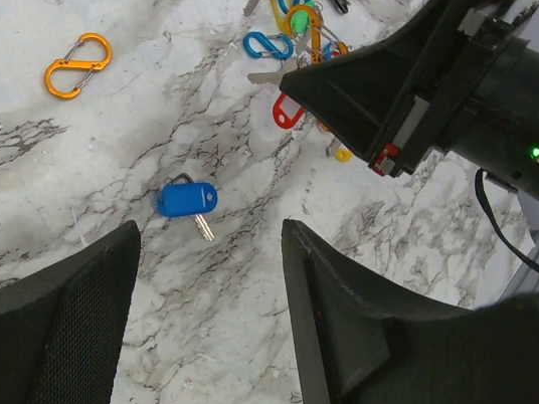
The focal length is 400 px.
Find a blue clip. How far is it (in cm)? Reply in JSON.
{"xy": [264, 39], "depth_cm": 33.2}
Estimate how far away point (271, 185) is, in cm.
32.1
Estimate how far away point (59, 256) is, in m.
0.227
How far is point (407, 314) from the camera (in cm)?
6.2
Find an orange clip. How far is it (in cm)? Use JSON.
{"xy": [63, 63], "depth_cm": 23.8}
